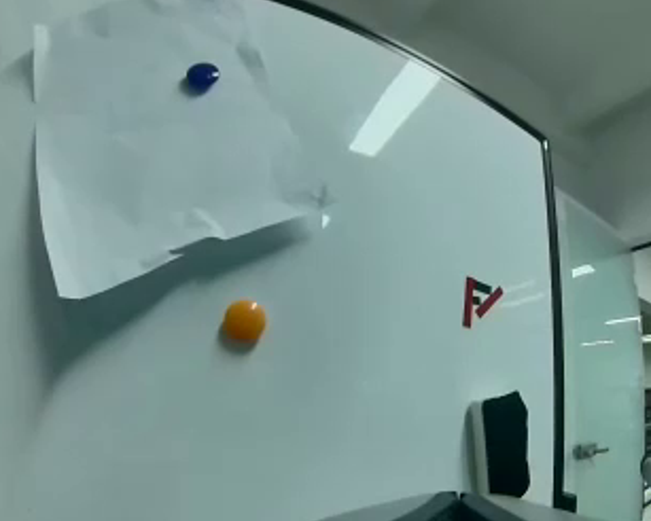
Question: Can you tell how far the spot at pixel column 446, row 56 is from the camera? I need it in centimeters. Tell me briefly.
Answer: Depth: 187.9 centimeters.

Question: From the camera, how far is the spot at pixel column 191, row 342? I need it in centimeters. Tell me briefly.
Answer: Approximately 24.3 centimeters.

Question: Work out which of the spot at pixel column 626, row 149 and the spot at pixel column 300, row 284 is closer to the camera. Tell me briefly.
Answer: The spot at pixel column 300, row 284 is nearer.

